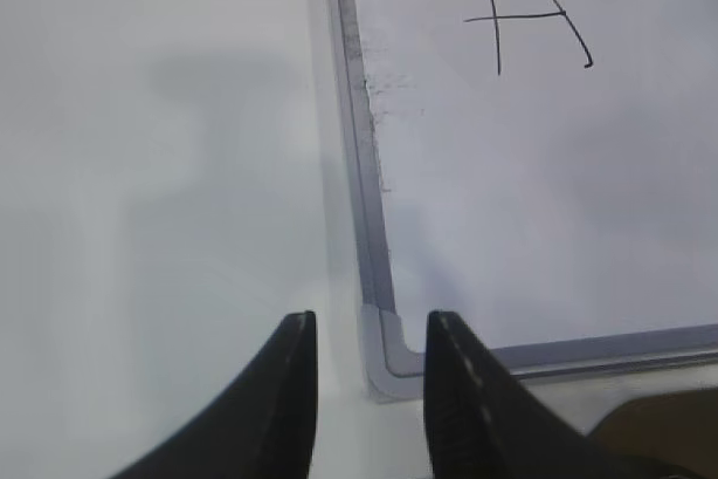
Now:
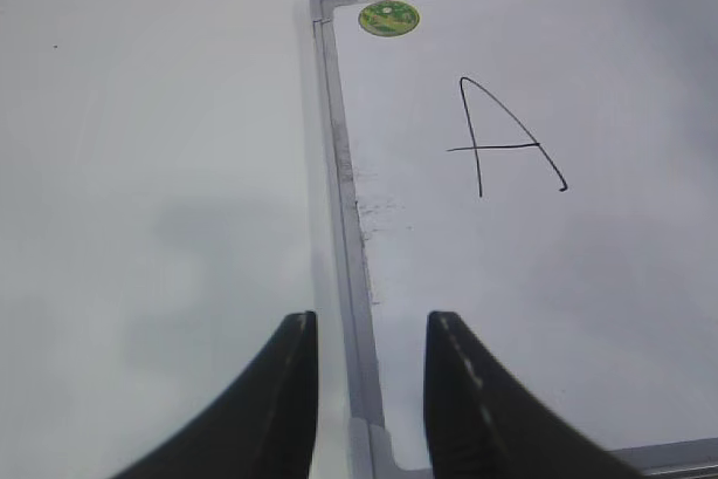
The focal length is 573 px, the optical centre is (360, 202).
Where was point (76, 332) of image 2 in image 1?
[83, 219]
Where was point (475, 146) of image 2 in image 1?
[495, 16]
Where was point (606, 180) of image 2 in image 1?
[635, 55]
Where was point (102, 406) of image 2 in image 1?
[118, 293]
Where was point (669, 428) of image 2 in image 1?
[674, 313]
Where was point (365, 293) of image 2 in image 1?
[375, 180]
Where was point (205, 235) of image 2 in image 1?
[206, 119]
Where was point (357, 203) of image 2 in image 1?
[366, 82]
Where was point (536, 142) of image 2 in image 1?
[561, 10]
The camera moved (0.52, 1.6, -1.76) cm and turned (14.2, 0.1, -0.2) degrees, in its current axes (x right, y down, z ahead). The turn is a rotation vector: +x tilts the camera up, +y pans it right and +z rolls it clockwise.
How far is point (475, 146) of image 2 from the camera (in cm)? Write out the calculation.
Match in image 1: (495, 16)
Lens distortion: small
With the camera's turn undone = (495, 16) rotated by (-14.2, -0.1, 0.2) degrees = (488, 165)
Shift in y = 165 - 146 = 19 px
Pixels from centre = 165 - 202 = -37 px
Depth = (focal length · move down - pixels from centre · move ahead) / shift = (573 · 1.6 - (-37) · (-1.76)) / 19 = (916.8 - 65.12) / 19 = 851.68 / 19 = 44.8 cm
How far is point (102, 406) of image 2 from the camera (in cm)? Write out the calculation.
Match in image 1: (118, 293)
Lens distortion: small
With the camera's turn undone = (118, 293) rotated by (-14.2, -0.1, 0.2) degrees = (98, 447)
Shift in y = 447 - 406 = 41 px
Pixels from centre = 447 - 202 = 245 px
Depth = (focal length · move down - pixels from centre · move ahead) / shift = (573 · 1.6 - 245 · (-1.76)) / 41 = (916.8 - (-431.2)) / 41 = 1348 / 41 = 32.9 cm
